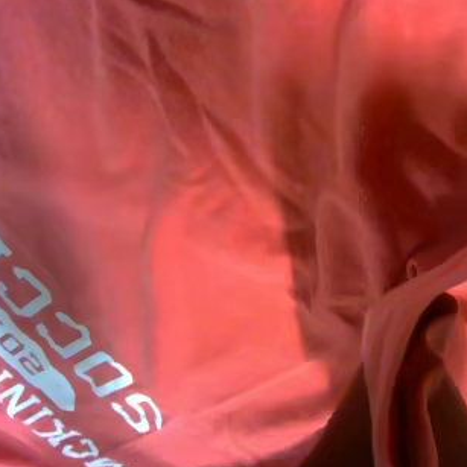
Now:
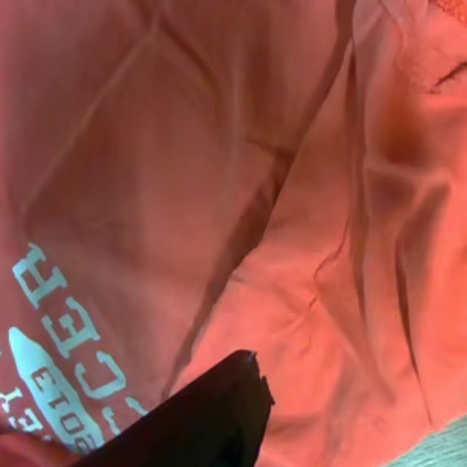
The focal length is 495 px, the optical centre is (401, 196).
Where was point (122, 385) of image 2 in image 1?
[48, 300]
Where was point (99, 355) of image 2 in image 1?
[16, 270]
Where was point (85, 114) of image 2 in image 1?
out of view
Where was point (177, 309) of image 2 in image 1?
[81, 211]
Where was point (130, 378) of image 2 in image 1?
[53, 291]
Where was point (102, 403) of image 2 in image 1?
[34, 321]
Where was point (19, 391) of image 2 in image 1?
out of view
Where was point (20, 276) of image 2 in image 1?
out of view
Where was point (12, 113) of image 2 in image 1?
out of view
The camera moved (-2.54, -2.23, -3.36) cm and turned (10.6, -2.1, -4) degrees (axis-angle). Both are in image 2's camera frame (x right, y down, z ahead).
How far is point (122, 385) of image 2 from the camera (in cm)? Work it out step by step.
Match in image 1: (48, 300)
Lens distortion: too large to triangulate
Depth ≈ 32.5 cm
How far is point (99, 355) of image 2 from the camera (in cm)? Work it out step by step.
Match in image 1: (16, 270)
Lens distortion: too large to triangulate
Depth ≈ 32.6 cm
